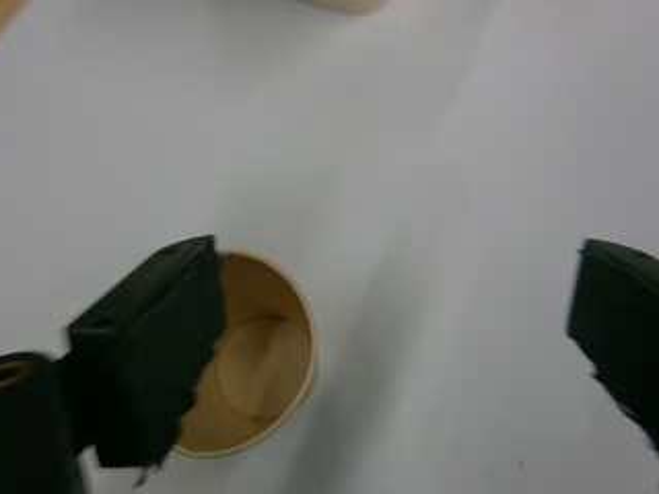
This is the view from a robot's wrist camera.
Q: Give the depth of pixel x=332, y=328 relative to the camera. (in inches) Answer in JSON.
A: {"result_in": 9.7}
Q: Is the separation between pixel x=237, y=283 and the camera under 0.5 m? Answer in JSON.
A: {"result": true}
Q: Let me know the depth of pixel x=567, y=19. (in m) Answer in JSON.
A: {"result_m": 0.302}
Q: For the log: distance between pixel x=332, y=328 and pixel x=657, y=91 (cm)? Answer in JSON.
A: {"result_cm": 25.8}
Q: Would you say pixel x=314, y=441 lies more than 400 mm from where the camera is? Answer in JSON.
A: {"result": false}
